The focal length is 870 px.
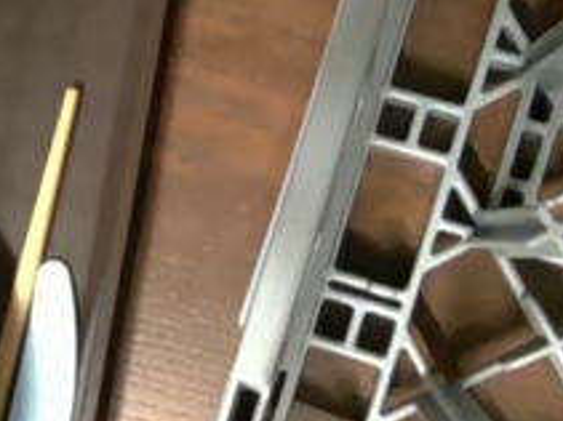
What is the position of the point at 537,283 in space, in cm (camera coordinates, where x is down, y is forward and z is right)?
(2.3, 29.0, 8.0)

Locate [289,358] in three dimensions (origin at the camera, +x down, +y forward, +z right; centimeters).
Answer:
(4.3, 25.3, 0.1)

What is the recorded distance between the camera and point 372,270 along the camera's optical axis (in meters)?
0.30

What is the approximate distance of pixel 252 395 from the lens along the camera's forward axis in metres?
0.21

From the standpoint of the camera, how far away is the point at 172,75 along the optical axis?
0.30 metres

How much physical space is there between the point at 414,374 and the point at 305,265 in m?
0.11

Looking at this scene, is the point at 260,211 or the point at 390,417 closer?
the point at 390,417

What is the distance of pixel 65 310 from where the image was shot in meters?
0.29

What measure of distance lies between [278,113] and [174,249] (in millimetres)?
59

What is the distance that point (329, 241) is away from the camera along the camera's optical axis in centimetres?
24.6

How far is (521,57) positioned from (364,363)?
0.11 m

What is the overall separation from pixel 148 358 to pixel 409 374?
8.8 centimetres

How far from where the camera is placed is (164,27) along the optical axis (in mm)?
303

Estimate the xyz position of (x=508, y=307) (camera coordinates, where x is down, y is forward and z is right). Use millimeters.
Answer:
(32, 294, 72)

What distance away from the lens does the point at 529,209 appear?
256 mm

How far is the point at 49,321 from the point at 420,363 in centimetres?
12.5

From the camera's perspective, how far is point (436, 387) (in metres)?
0.26

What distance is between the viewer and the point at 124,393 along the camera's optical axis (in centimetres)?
30.0
